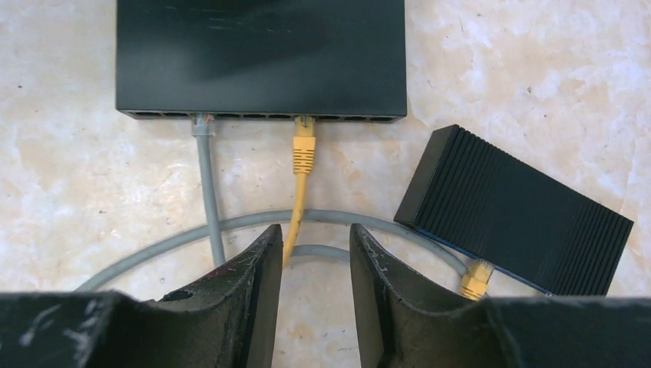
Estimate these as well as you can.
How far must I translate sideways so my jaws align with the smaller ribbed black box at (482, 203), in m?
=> Right 0.097 m
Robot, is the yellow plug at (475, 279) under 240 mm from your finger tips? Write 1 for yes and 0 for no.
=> 1
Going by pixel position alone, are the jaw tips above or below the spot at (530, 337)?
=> Above
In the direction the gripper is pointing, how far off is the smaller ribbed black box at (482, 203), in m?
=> 0.038 m
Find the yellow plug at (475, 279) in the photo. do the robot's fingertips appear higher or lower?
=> Higher
